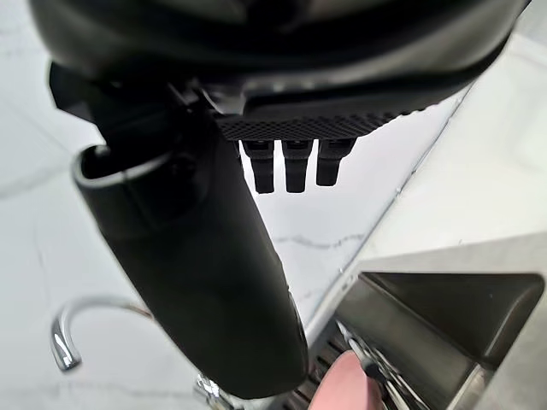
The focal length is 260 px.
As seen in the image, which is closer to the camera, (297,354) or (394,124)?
(297,354)

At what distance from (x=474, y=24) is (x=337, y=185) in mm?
518

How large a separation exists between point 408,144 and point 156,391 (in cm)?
71.6

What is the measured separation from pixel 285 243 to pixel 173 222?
49.5cm

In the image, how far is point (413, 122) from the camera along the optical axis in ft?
1.849

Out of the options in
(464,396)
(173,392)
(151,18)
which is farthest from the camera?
(173,392)

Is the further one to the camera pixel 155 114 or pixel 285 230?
pixel 285 230

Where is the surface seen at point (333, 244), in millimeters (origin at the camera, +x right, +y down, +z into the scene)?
(114, 72, 531)

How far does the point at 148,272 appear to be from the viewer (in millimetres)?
56

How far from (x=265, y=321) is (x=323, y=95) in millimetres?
59

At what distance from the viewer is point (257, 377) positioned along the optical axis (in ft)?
0.261

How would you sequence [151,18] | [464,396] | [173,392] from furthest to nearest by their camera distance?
1. [173,392]
2. [464,396]
3. [151,18]

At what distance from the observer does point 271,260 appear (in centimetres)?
7.1

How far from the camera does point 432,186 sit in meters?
0.542

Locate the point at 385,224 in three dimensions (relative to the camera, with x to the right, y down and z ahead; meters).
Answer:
(0.226, 0.030, 0.541)

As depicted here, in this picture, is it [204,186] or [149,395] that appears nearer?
[204,186]

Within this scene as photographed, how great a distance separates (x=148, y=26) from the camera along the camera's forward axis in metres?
0.040

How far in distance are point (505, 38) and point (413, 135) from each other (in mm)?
578

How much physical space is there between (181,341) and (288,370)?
0.121 ft

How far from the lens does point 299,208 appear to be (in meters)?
0.551

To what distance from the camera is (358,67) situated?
0.159 ft

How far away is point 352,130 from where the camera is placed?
76 millimetres

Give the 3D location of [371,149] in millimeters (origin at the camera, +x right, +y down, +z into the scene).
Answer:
(203, -131, 562)
